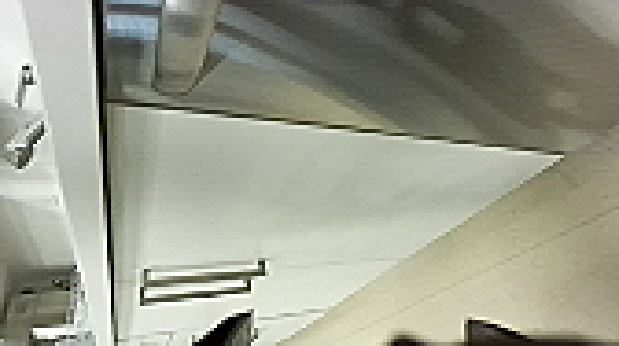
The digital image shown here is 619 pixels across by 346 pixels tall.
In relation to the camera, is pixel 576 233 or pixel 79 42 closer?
pixel 79 42

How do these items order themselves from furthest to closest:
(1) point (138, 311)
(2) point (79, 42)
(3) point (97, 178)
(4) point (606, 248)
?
(1) point (138, 311), (4) point (606, 248), (3) point (97, 178), (2) point (79, 42)

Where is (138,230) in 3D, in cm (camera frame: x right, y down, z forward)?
(-27.4, 9.2, 53.5)

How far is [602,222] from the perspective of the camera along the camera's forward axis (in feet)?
2.123

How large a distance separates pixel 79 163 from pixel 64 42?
133 millimetres

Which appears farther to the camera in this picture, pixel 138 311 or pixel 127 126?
pixel 138 311

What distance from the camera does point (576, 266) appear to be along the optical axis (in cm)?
68.1

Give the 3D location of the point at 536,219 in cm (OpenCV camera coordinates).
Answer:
(50.8, 10.3, 74.3)

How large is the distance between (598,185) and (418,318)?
60.8 cm

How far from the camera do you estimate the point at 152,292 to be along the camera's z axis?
0.730 metres

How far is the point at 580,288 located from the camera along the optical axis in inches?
26.64

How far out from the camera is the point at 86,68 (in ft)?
0.798

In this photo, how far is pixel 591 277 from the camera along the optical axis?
662 millimetres

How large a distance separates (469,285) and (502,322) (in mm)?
107

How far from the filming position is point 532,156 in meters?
0.663

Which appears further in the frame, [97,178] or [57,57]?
[97,178]

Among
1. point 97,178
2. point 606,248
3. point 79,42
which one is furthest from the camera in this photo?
point 606,248

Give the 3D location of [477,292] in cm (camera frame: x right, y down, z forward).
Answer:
(43.4, 31.0, 85.7)

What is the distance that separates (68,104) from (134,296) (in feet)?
2.091

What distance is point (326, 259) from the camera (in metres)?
0.875

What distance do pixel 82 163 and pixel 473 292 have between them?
0.904 m

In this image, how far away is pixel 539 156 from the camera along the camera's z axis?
672mm

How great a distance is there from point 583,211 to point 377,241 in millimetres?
429
